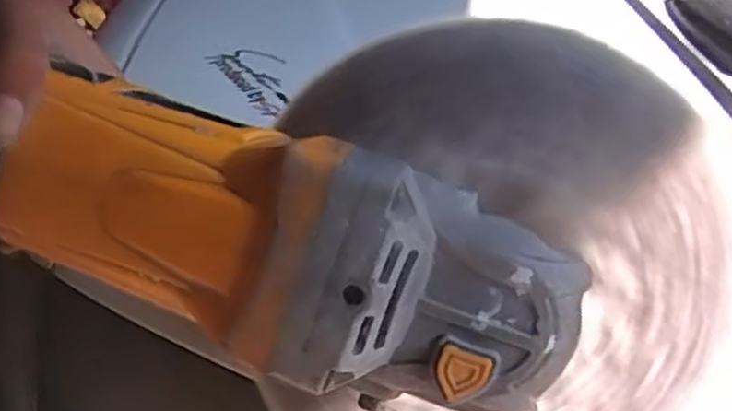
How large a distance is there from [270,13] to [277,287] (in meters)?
1.233

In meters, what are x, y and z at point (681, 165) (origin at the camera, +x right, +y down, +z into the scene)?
(0.132, -0.017, 0.346)

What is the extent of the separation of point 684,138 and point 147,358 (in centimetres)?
30.4

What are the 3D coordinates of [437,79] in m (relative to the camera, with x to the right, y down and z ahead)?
(0.031, -0.058, 0.347)

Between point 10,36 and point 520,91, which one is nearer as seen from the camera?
point 10,36

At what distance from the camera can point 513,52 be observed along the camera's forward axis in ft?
1.131

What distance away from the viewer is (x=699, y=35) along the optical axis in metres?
0.792

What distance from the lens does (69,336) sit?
1.462 feet

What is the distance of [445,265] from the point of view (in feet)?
0.859

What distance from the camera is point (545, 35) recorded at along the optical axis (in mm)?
345

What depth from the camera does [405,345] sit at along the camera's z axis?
0.873 ft

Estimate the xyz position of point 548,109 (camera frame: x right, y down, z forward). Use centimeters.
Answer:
(7.7, -4.3, 34.2)

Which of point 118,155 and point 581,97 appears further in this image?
point 581,97

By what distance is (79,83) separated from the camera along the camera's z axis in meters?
0.263

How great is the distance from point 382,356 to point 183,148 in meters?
0.103

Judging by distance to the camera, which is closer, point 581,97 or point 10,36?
point 10,36

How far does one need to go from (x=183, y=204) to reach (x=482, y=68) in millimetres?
164

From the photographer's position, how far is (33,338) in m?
0.462

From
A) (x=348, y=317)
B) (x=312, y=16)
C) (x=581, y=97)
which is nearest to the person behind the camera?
(x=348, y=317)

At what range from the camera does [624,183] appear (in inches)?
13.44

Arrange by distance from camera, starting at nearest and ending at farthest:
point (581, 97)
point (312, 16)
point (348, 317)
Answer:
point (348, 317), point (581, 97), point (312, 16)

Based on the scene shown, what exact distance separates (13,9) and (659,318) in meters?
0.303

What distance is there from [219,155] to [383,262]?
0.070 meters
